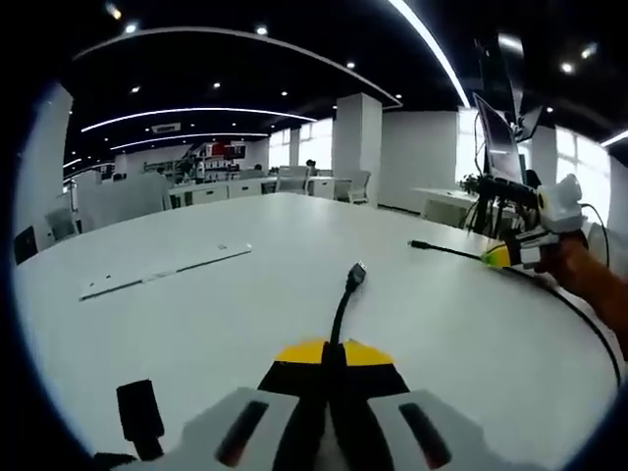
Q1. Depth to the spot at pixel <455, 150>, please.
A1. 3.508 m

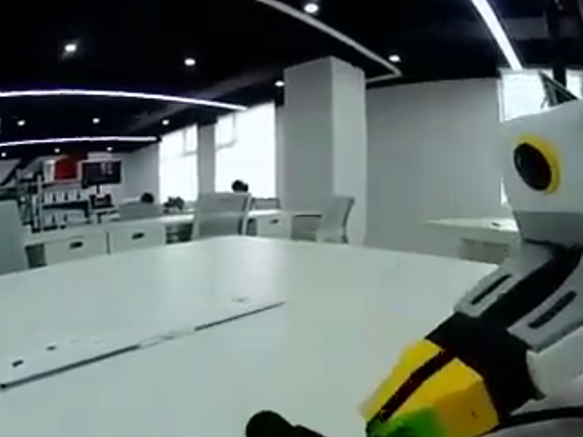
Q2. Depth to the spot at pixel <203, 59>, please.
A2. 4.543 m

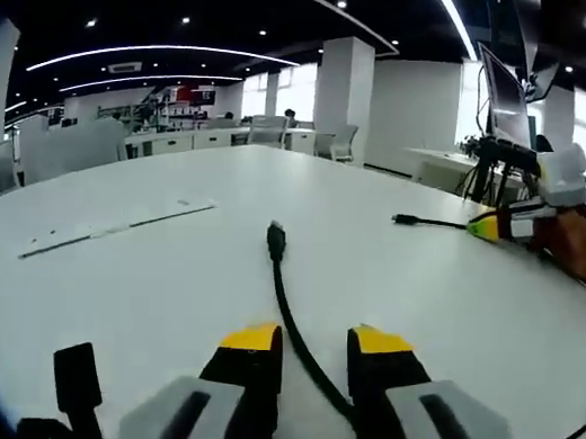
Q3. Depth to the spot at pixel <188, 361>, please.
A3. 0.103 m

